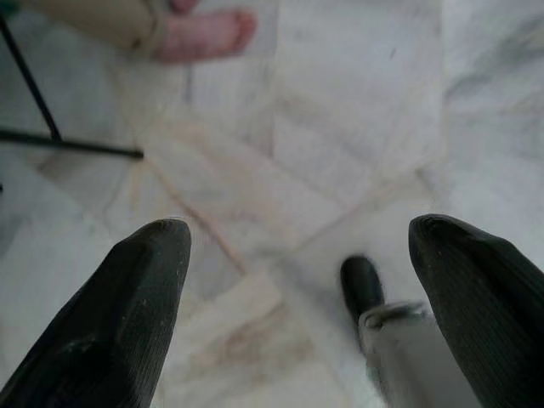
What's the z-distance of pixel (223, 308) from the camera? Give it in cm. 66.8 cm, roughly.
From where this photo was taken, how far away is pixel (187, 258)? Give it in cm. It's about 10.7 cm away.
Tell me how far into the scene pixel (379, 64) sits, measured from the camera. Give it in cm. Maybe 67.2 cm.
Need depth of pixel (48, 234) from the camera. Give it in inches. Its depth is about 32.9 in.
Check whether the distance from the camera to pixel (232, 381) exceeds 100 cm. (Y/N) N.
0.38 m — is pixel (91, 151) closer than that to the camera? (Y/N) N.
